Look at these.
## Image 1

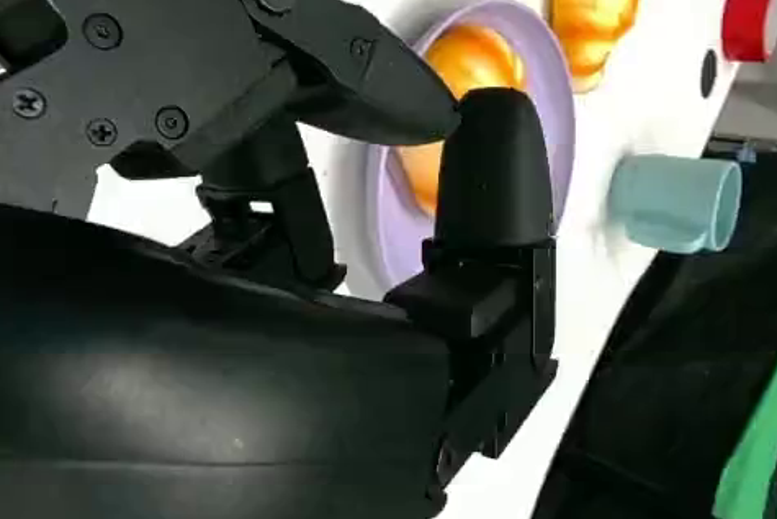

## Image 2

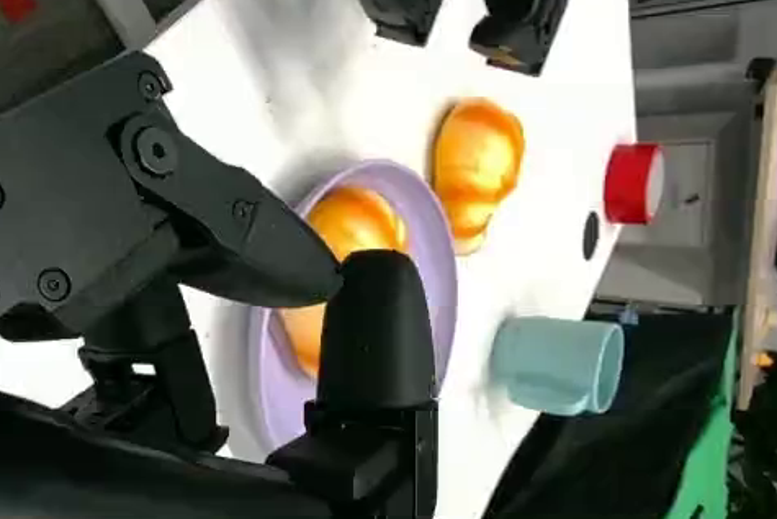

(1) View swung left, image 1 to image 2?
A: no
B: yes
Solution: A: no
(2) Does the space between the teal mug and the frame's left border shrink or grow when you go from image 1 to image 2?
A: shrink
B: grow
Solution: A: shrink
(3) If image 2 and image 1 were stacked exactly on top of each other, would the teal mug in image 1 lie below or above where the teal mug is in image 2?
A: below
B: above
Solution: B: above
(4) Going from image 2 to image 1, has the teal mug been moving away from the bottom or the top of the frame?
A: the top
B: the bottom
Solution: B: the bottom
